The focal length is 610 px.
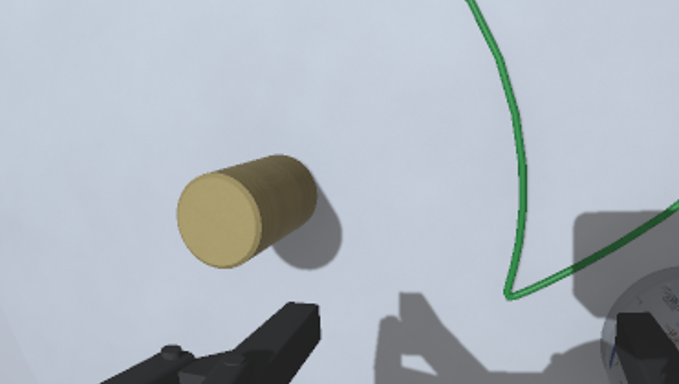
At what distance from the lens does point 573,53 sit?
21.0 cm

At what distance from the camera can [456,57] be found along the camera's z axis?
22.2 cm

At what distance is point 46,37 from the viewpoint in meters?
0.275

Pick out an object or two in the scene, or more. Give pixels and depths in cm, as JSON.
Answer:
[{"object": "cylinder", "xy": [244, 209], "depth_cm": 19.1}]

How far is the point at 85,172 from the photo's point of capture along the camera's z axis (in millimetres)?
279

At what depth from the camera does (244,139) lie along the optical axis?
0.252 m

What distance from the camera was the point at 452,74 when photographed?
0.224 metres

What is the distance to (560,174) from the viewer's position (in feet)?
0.717
